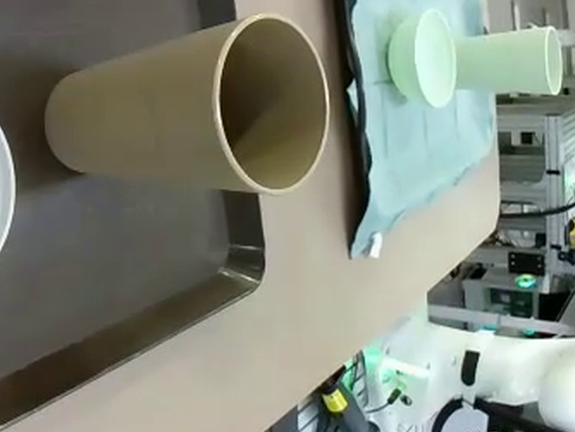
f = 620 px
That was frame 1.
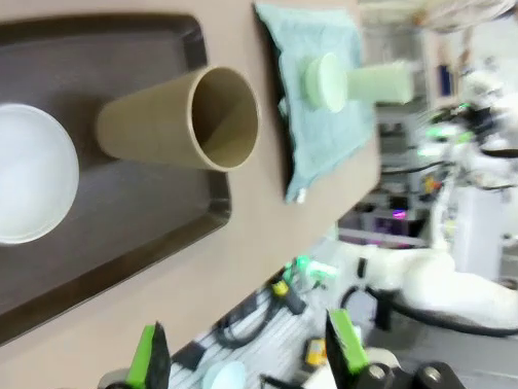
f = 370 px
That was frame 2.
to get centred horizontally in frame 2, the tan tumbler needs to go right.
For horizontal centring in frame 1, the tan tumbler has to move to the right.
